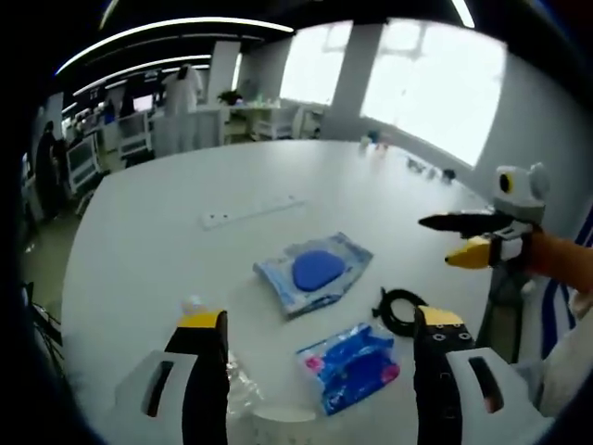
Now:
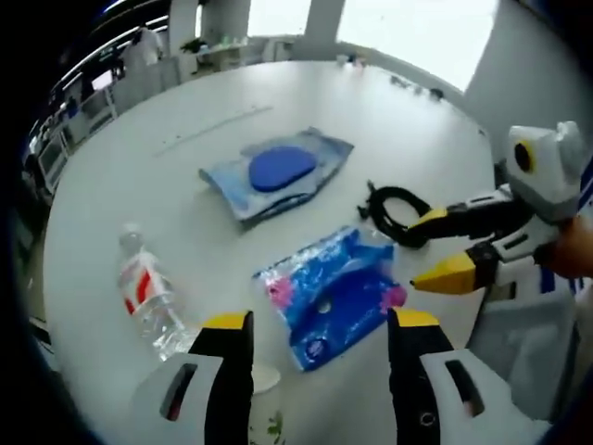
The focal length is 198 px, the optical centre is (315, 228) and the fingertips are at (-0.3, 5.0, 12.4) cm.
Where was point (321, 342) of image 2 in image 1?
[339, 397]
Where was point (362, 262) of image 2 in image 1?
[372, 349]
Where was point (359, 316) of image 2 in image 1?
[365, 382]
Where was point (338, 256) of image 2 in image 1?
[356, 342]
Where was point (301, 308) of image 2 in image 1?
[332, 375]
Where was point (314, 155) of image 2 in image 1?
[342, 261]
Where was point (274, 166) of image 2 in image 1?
[312, 269]
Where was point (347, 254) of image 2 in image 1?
[362, 342]
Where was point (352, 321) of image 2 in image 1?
[360, 385]
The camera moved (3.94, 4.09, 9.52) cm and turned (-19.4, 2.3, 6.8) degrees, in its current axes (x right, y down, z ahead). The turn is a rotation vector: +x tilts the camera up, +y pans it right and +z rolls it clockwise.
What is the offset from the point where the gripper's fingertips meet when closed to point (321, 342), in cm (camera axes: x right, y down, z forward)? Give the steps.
In image 1: (339, 397)
Lens distortion: too large to triangulate
Depth by eye ≈ 15.1 cm
Right of the camera ≈ 0.5 cm
Down from the camera ≈ 9.9 cm
From the fingertips = (right, down, depth) − fingertips = (0.5, 9.9, 15.1) − (-0.3, 5.0, 12.4) = (0.8, 4.9, 2.7) cm
Between the fingers? no
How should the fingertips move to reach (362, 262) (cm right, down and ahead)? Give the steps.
In image 1: (372, 349)
Lens distortion: too large to triangulate
Depth by eye ≈ 18.5 cm
Right of the camera ≈ 4.6 cm
Down from the camera ≈ 3.3 cm
From the fingertips = (right, down, depth) − fingertips = (4.6, 3.3, 18.5) − (-0.3, 5.0, 12.4) = (4.9, -1.7, 6.1) cm
Between the fingers? no
